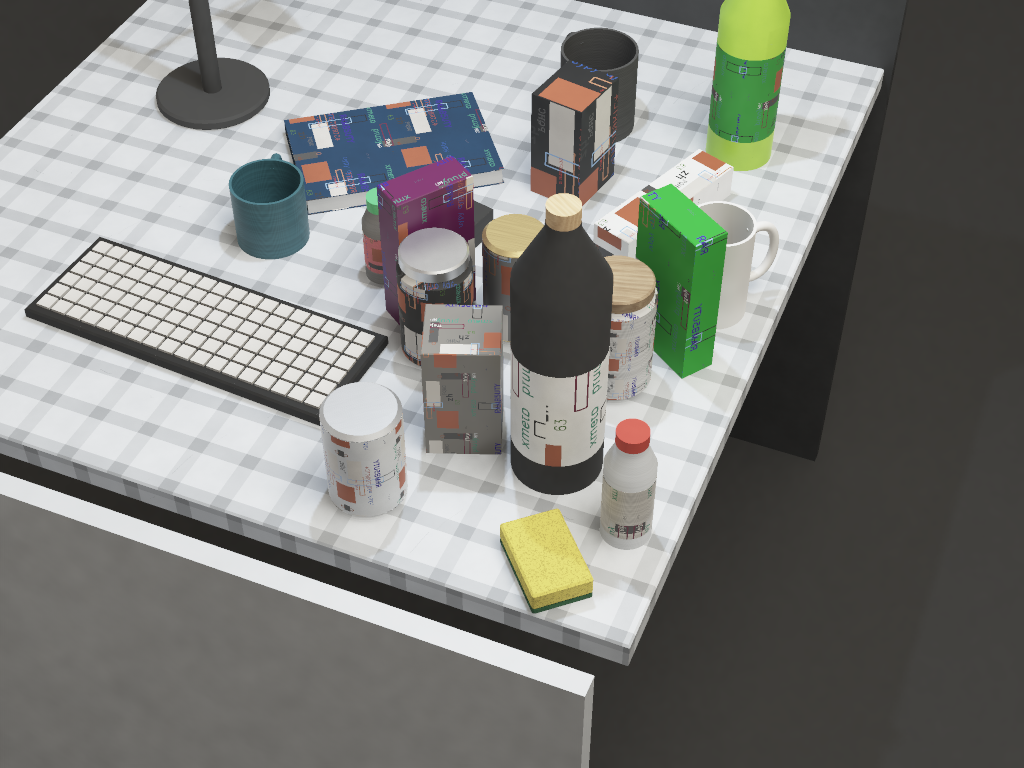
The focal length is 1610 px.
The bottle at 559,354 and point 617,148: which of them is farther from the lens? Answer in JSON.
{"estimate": "point 617,148"}

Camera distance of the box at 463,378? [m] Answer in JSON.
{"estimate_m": 1.46}

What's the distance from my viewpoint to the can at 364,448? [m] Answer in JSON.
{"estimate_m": 1.41}

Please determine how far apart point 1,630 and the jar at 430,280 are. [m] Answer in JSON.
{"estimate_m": 0.52}

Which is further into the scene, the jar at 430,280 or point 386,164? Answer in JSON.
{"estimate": "point 386,164"}

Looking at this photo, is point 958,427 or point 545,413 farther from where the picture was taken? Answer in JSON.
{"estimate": "point 958,427"}

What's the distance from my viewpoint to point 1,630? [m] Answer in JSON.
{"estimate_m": 1.50}

